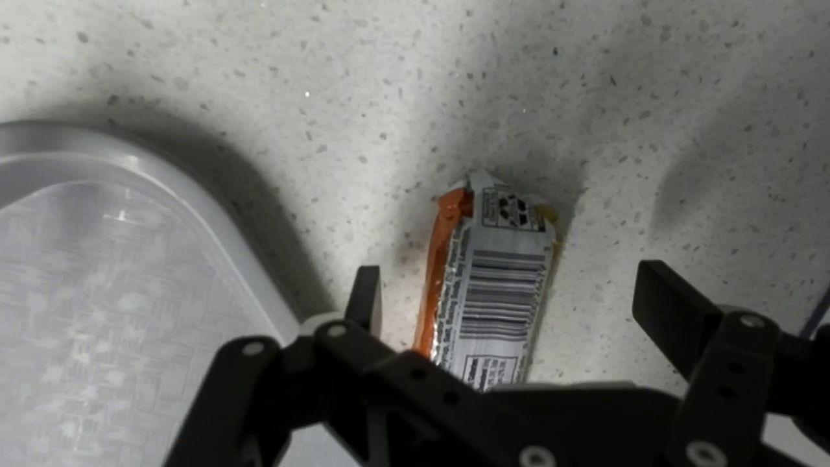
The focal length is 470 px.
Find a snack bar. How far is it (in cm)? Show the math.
Location: (492, 292)
Edge pixels: (427, 270), (544, 294)
Apparent size = √((544 − 427)² + (294 − 270)²) = 119 px
Real size ≈ 4.0 cm
Depth = focal length × real size / apparent size = 470 × 4.0 / 119 = 15.8 cm
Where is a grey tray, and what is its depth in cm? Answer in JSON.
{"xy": [129, 292], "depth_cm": 16.8}
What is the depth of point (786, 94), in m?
0.173
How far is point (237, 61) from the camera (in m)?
0.150
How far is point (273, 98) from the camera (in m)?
0.154
